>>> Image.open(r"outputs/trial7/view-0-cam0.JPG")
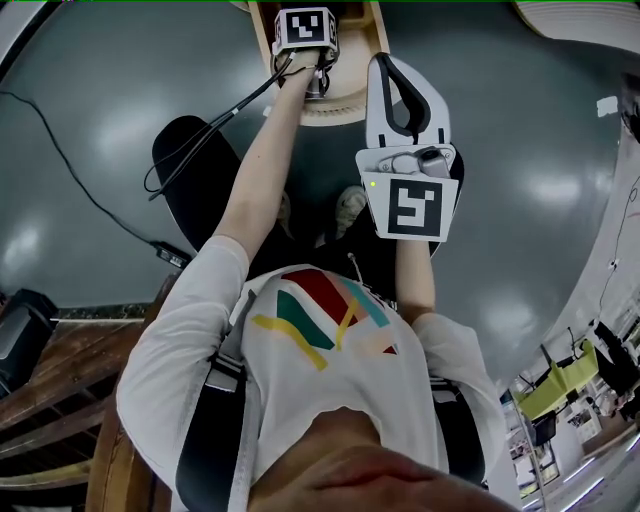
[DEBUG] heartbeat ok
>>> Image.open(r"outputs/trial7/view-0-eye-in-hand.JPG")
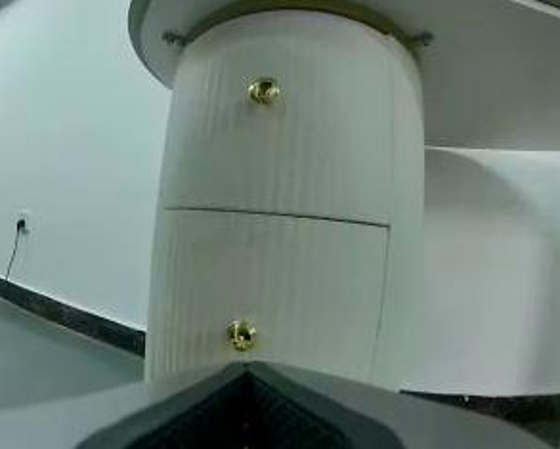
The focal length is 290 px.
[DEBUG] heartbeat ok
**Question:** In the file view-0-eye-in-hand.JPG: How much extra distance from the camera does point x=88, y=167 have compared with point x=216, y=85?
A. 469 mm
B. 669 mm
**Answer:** B

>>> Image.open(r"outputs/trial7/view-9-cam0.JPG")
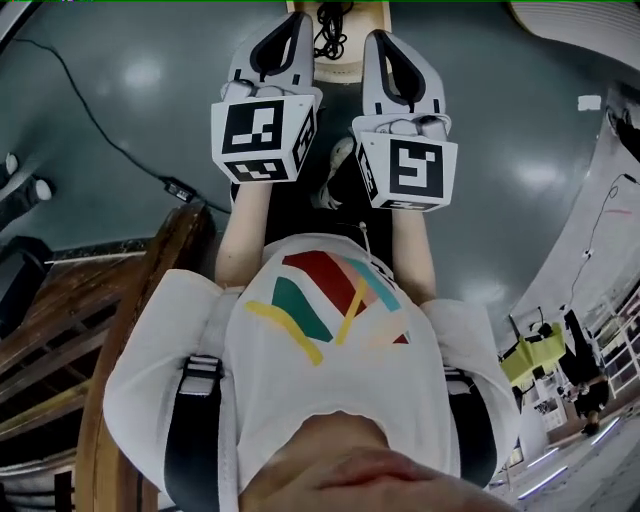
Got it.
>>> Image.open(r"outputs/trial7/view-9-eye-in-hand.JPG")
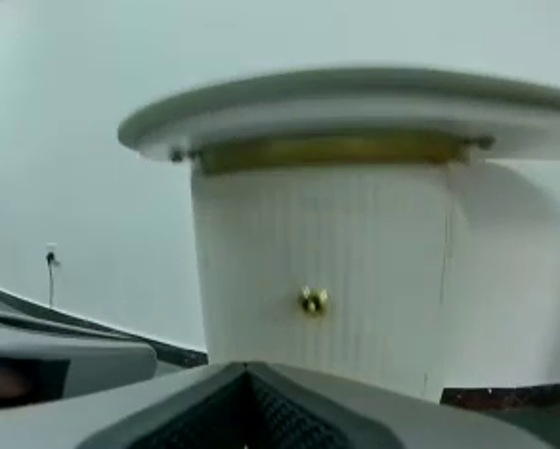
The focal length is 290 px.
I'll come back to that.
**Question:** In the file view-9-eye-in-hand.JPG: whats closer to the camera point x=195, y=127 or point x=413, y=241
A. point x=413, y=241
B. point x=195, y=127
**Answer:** B

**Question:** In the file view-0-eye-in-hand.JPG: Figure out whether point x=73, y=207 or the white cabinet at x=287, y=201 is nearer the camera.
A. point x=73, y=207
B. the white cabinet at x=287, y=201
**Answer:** B

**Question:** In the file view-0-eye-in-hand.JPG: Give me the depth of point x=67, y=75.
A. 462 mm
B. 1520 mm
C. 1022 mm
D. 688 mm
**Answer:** C

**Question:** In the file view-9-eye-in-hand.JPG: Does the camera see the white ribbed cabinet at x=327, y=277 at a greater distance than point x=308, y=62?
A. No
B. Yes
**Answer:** A

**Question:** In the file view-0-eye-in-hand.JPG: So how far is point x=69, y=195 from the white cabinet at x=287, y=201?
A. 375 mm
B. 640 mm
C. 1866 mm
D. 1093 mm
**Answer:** D

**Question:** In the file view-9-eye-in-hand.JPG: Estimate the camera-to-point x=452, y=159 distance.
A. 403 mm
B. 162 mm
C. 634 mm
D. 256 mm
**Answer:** D

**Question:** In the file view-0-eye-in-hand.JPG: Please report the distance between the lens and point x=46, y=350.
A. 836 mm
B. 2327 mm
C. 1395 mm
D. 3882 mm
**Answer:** A

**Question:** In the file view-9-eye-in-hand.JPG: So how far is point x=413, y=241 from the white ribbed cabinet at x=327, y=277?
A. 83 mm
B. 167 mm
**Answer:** A

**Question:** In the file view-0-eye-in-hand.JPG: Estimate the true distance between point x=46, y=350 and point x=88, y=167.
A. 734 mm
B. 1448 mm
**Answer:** A

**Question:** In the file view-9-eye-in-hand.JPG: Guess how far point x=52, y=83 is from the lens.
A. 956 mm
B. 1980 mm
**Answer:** A

